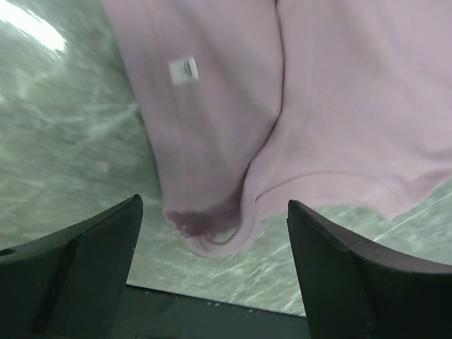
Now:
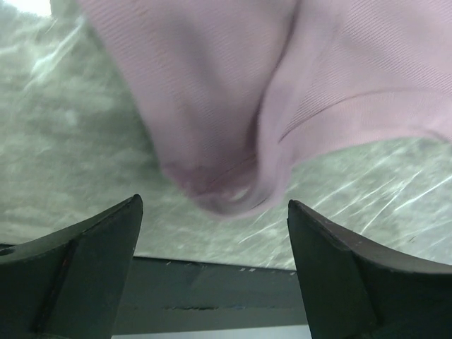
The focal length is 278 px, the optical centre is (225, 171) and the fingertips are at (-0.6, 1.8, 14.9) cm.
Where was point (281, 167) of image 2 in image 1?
[256, 218]
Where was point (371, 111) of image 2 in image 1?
[322, 184]
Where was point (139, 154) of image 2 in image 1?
[148, 199]
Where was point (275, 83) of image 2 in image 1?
[258, 159]
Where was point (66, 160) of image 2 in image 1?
[89, 198]
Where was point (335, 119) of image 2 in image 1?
[297, 188]
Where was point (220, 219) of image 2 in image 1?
[199, 256]
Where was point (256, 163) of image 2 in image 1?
[240, 213]
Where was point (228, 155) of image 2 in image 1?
[216, 206]
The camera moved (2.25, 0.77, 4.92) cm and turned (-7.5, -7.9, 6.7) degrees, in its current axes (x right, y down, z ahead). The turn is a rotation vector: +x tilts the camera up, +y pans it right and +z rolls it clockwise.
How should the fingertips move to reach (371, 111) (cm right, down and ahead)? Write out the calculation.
In image 1: (322, 184)
Lens distortion: small
Without the rotation = (322, 184) rotated by (7.5, 7.9, -6.7) degrees = (367, 133)
Parallax in y = 133 − 111 = 22 px
Pixels from centre = 133 − 171 = -38 px
Depth = (focal length × move down − pixels from centre × move ahead) / parallax = (278 × 0.77 − (-38) × 4.92) / 22 = (214.06 − (-186.96)) / 22 = 401.02 / 22 = 18.2 cm
Right of the camera ≈ 9.7 cm
Down from the camera ≈ -4.0 cm
Offset = (right, down, depth) − fingertips = (9.7, -4.0, 18.2) − (-0.6, 1.8, 14.9) = (10.3, -5.8, 3.3) cm
Would closing now pinch that exact spot? no
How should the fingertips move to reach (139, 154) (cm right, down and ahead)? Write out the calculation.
In image 1: (148, 199)
Lens distortion: small
Without the rotation = (148, 199) rotated by (7.5, 7.9, -6.7) degrees = (190, 169)
Parallax in x = 190 − 139 = 51 px
Pixels from centre = 190 − 225 = -35 px
Depth = (focal length × move right − pixels from centre × move ahead) / parallax = (278 × 2.25 − (-35) × 4.92) / 51 = (625.5 − (-172.2)) / 51 = 797.7 / 51 = 15.6 cm
Right of the camera = (x − centre x) × depth / focal length = (139 − 225) × 15.6 / 278 = -4.8 cm
Down from the camera = (y − centre y) × depth / focal length = (154 − 171) × 15.6 / 278 = -1.0 cm
Offset = (right, down, depth) − fingertips = (-4.8, -1.0, 15.6) − (-0.6, 1.8, 14.9) = (-4.2, -2.8, 0.7) cm
Would closing now pinch that exact spot? no
